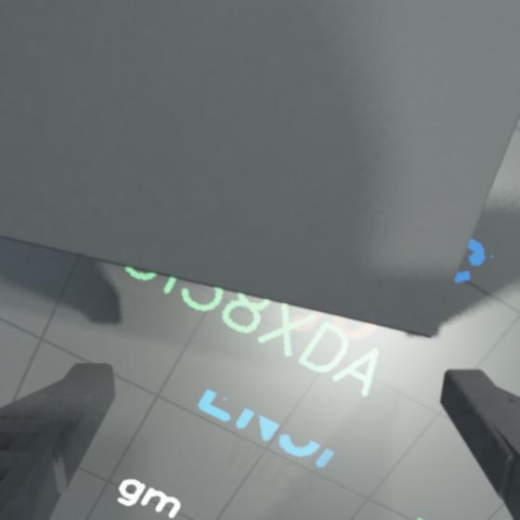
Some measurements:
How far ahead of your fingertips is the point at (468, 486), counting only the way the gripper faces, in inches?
0.7 inches
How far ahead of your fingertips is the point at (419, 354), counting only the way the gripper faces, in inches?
0.7 inches
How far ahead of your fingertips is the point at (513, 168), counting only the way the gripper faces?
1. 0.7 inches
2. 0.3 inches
1
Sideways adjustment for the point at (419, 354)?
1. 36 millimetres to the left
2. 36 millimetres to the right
2
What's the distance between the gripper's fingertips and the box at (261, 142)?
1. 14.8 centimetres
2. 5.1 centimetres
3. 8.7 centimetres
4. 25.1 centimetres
2
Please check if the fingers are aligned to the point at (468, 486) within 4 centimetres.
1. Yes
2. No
2
